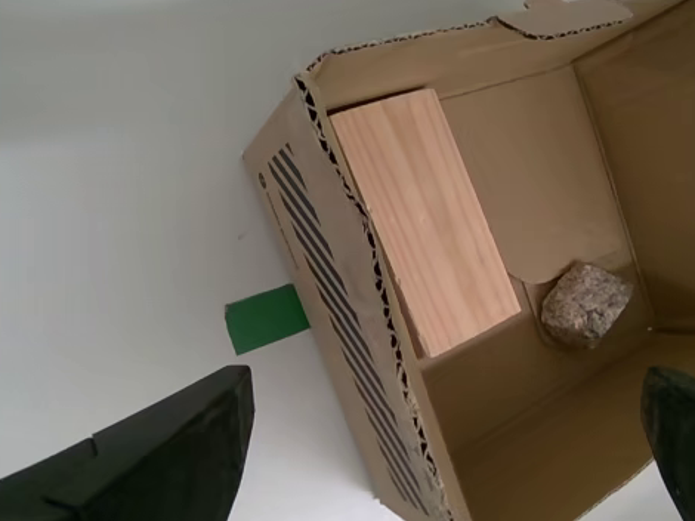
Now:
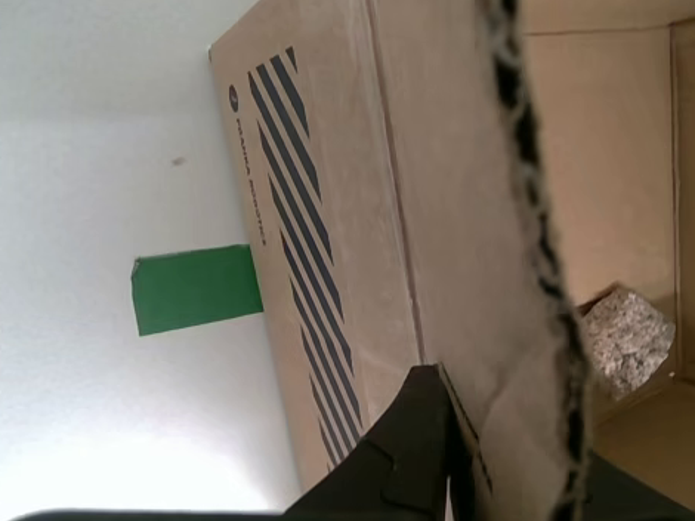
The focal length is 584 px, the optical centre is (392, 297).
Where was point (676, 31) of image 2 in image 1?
[577, 65]
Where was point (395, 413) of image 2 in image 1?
on the gripper
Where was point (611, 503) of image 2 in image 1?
on the gripper
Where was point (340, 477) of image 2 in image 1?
on the gripper
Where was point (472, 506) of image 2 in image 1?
on the gripper
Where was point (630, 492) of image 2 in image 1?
on the gripper
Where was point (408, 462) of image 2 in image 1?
on the gripper
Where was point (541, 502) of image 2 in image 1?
on the gripper
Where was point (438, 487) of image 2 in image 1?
on the gripper
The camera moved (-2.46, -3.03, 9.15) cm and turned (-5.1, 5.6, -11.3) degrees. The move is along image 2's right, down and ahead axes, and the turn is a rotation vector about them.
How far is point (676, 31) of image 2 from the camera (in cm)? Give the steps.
Same point in image 1: (577, 65)
Lens distortion: small
Without the rotation = (577, 65) rotated by (5.1, -5.6, 11.3) degrees = (569, 47)
Shift in x = 569 - 676 = -107 px
Pixels from centre = 569 - 392 = 177 px
Depth = (focal length * move right - pixels from centre * move ahead) / shift = (584 * (-2.46) - 177 * 9.15) / (-107) = (-1436.64 - 1619.55) / (-107) = -3056.19 / (-107) = 28.6 cm
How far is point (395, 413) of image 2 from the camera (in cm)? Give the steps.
Same point in image 1: it moves with the camera, so can't triangulate
Depth by eye ~ 8.2 cm
